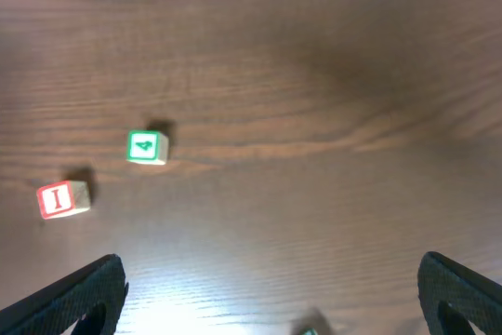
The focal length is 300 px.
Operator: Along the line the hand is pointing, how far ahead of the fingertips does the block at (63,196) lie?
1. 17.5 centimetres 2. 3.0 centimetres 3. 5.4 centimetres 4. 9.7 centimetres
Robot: 1.
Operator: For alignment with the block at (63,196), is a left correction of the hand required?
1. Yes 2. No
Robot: 1.
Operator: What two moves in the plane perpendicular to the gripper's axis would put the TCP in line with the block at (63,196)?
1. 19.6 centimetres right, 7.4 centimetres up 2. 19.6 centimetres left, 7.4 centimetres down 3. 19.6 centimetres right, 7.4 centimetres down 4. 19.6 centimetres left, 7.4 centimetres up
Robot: 2.
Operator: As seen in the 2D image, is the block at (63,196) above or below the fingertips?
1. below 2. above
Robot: 2.
